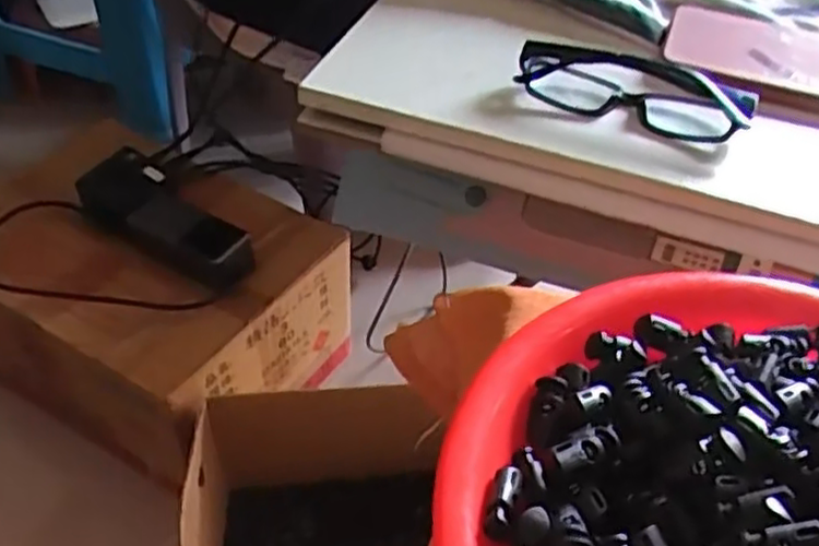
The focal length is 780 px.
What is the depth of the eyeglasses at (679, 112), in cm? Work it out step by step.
Endpoints: (517, 61), (751, 122)
Real size ≈ 14.1 cm
Size in the image = √((751 - 517)² + (122 - 61)²) = 242 px
Distance from the camera = focal length × real size / size in the image = 780 × 14.1 / 242 = 45.4 cm
